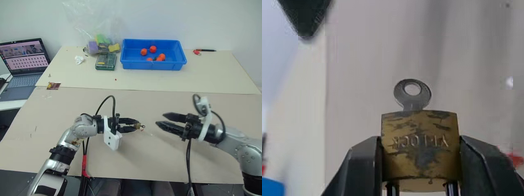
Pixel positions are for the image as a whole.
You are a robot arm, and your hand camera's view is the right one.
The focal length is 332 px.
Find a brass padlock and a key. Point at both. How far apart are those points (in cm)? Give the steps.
Brass padlock: pixel (420, 154), depth ≈ 9.0 cm
Key: pixel (410, 94), depth ≈ 10.9 cm
Offset in the image plane ≈ 1.8 cm
Depth offset = 10.9 - 9.0 = 1.9 cm
Distance = √(offset in the image plane² + depth offset²) = √(1.8² + 1.9²) = 2.6 cm
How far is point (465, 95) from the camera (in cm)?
20.7
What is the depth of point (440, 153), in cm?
9.0
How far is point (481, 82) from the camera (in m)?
0.197
